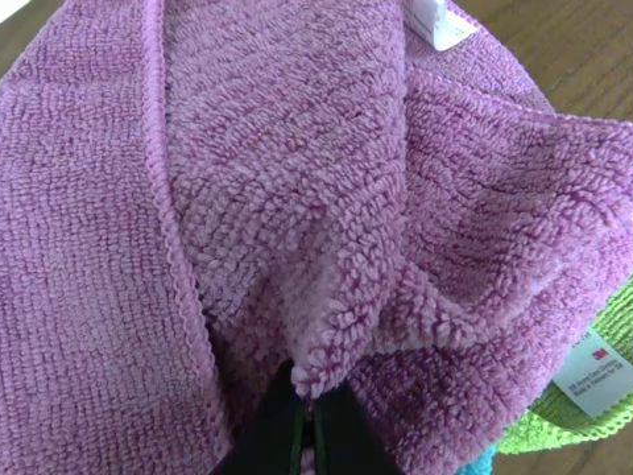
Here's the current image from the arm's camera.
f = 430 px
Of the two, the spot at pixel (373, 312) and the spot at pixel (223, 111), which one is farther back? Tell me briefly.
That's the spot at pixel (223, 111).
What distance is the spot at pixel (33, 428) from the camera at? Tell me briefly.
It's 3.6 inches away.
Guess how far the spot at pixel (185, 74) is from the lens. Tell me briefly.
The spot at pixel (185, 74) sits about 4.5 inches away.
